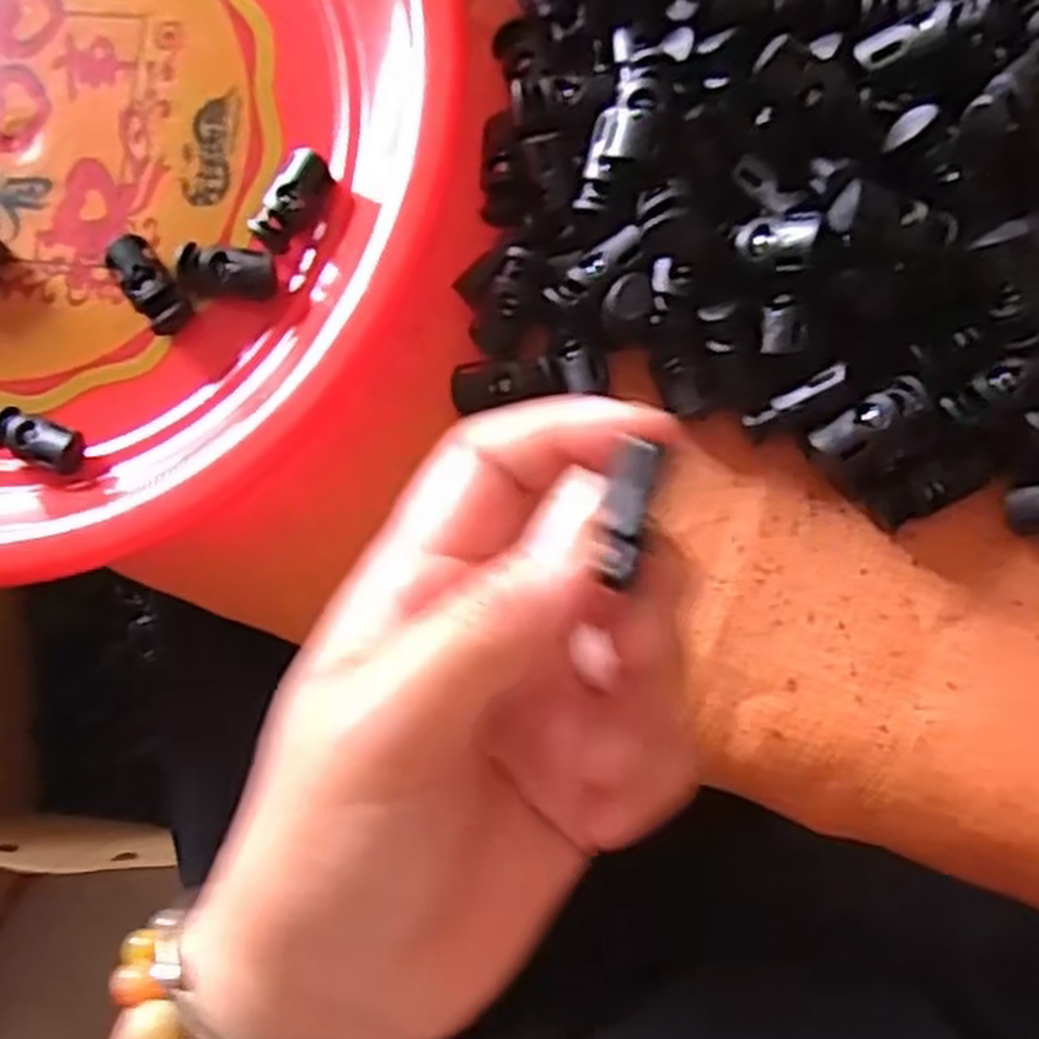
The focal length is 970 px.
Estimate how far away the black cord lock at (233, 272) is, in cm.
27.2
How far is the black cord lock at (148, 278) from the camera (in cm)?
27.6
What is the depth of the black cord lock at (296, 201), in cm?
27.2
